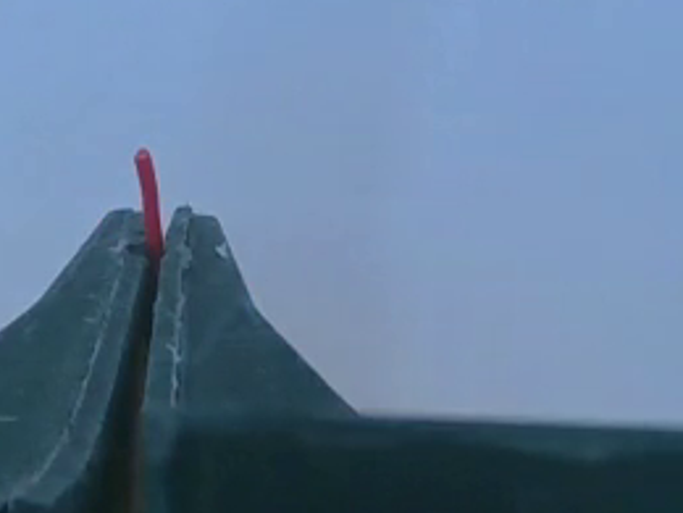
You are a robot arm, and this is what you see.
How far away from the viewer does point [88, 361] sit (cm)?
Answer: 9.4 centimeters
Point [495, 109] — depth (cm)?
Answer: 48.1 centimeters
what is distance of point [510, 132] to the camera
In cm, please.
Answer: 48.9 centimeters
